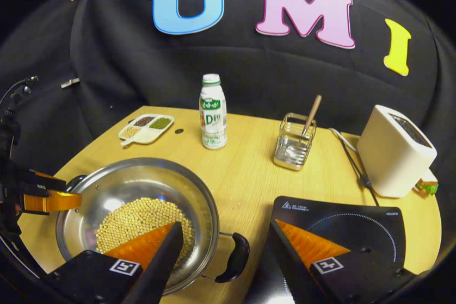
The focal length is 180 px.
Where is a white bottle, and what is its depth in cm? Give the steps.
Location: (213, 112)
Edge pixels: (200, 113), (226, 110)
Apparent size = sqrt((226 - 200)**2 + (113 - 110)**2) = 26 px
Actual size ~ 6.2 cm
Distance from the camera = focal length * actual size / apparent size = 180 * 6.2 / 26 = 42.9 cm
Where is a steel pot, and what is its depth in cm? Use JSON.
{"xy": [121, 183], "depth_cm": 29.2}
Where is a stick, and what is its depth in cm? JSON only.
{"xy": [312, 114], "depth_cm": 38.8}
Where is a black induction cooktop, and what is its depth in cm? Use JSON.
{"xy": [344, 229], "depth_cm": 20.0}
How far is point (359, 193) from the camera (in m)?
0.306
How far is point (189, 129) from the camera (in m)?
0.554
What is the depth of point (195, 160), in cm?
42.9
